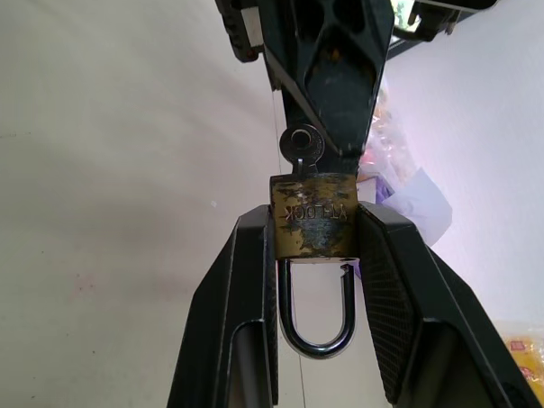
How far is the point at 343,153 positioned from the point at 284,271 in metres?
0.037

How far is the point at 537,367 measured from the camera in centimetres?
36.1

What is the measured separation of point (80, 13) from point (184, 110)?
9.4 centimetres

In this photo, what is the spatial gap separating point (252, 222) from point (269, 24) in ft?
0.163

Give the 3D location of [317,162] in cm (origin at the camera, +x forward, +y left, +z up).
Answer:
(10.4, -1.3, 1.2)

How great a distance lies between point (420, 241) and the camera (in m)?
0.071

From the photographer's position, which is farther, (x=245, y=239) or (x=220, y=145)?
(x=220, y=145)

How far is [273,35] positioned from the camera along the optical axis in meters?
0.088

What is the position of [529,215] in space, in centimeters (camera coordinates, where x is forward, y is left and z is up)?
(59.2, -42.5, -1.9)

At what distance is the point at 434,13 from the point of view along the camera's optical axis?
0.130 metres

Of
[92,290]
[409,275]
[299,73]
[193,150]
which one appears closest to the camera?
[409,275]

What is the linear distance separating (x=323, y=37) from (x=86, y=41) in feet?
0.682

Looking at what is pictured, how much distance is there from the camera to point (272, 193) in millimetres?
99

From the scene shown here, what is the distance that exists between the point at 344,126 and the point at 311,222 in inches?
1.08

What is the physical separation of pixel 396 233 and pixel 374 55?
4.4cm

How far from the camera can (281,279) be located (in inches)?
3.79

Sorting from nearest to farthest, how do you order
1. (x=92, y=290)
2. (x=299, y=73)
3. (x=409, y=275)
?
1. (x=409, y=275)
2. (x=299, y=73)
3. (x=92, y=290)

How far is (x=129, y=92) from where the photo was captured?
0.800ft

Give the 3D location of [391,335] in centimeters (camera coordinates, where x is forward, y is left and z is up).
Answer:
(6.8, -2.3, -2.5)

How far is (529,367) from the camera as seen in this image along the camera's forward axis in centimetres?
36.0

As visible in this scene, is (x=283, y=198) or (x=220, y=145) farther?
(x=220, y=145)

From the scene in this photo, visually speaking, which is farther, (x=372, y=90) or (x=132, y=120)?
(x=132, y=120)

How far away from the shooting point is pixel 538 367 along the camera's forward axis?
361 millimetres
